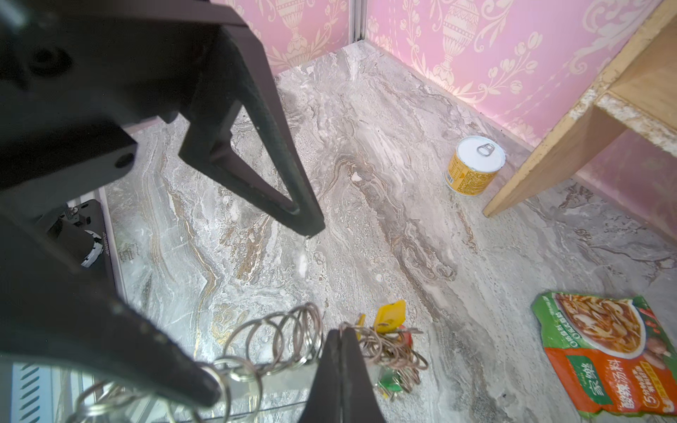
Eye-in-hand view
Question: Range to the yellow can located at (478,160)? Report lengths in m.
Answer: Around 0.377 metres

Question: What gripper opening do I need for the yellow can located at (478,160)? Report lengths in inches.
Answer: Around 2.7 inches

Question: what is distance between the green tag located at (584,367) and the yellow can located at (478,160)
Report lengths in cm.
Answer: Around 27.0 centimetres

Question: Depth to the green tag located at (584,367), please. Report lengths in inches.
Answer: Around 10.8 inches

